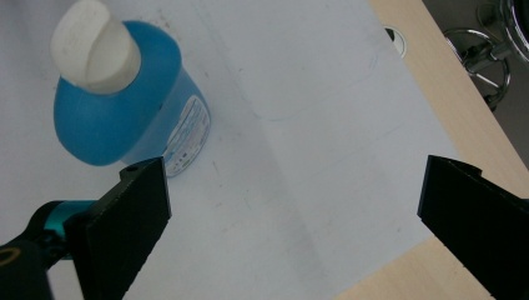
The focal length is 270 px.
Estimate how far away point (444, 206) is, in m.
0.09
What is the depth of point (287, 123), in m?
0.31
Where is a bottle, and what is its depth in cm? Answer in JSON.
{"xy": [131, 111], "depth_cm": 13.4}
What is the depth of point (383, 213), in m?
0.31
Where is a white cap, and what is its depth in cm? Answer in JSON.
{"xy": [96, 56], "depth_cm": 10.8}
